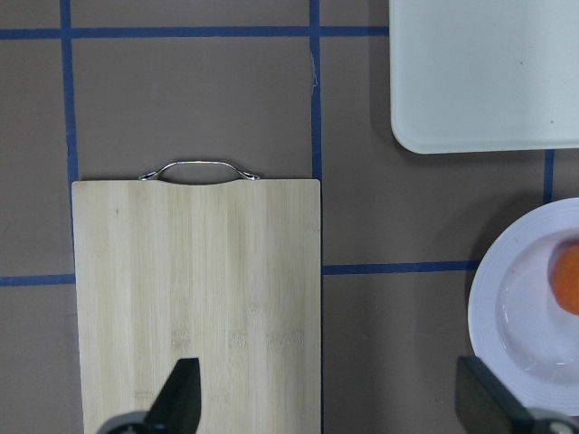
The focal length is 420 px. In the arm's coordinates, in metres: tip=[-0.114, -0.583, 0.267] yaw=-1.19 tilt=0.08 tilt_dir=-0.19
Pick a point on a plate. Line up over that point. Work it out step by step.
Plate: pixel (526, 338)
Spot straight below the gripper: (294, 263)
Offset right in the picture ≈ 0.242 m
Offset up in the picture ≈ -0.085 m
Picture right, in the arm's axes = (cos(yaw), sin(yaw)) = (cos(-1.19), sin(-1.19)) = (0.372, -0.928)
Picture up, in the arm's axes = (-sin(yaw), cos(yaw)) = (0.928, 0.372)
Move = offset right · picture right + offset up · picture up = 0.242 · (0.372, -0.928) + (-0.085) · (0.928, 0.372) = (0.011, -0.256) m
Target = tip + move = (-0.114, -0.583) + (0.011, -0.256) = (-0.103, -0.839) m
Length of the move = √(0.011² + (-0.256)²) = 0.256 m
Already lined up (within 0.02 m)? 0.256 ≥ 0.02, so no
